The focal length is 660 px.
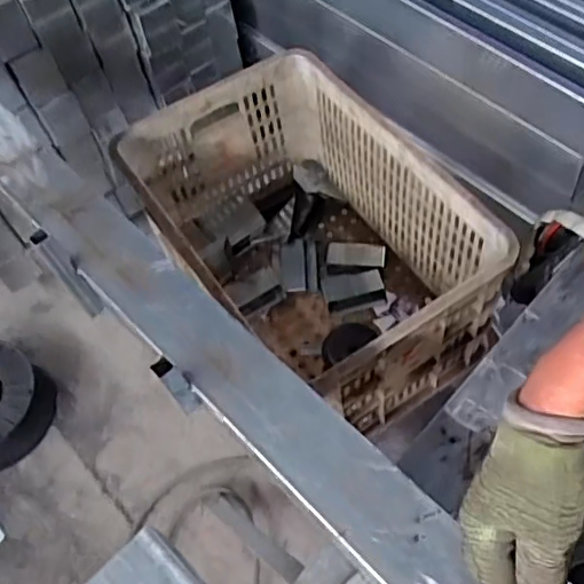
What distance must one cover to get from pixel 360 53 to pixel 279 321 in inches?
22.21

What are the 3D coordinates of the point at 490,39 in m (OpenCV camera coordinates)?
(0.315, -0.399, 1.016)

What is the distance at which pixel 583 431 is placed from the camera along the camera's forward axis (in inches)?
15.41

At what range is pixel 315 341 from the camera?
41.27 inches

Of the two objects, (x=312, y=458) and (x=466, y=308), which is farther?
(x=466, y=308)

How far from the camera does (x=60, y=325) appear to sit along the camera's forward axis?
153.8 centimetres

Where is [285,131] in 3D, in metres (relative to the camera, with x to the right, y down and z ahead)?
(-0.009, -0.285, 1.170)

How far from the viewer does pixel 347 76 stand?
4.388 ft

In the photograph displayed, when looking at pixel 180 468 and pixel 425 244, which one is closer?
pixel 425 244

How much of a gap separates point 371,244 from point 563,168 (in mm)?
340

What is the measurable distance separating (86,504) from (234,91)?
0.850m

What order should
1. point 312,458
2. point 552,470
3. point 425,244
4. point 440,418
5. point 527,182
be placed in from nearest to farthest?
point 552,470, point 312,458, point 440,418, point 425,244, point 527,182

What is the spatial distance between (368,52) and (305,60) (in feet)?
0.907

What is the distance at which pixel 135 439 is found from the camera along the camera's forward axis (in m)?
1.433

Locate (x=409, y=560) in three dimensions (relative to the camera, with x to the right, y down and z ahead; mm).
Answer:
(97, 220, 528)

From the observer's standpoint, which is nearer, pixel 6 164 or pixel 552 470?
pixel 552 470

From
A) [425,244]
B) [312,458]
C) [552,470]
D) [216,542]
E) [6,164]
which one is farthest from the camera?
[216,542]

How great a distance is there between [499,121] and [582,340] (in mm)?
777

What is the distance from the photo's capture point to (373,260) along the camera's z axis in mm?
1126

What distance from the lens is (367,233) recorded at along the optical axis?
1159 millimetres

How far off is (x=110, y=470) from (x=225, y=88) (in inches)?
32.46

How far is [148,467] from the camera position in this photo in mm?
1363

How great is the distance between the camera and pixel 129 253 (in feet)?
2.477
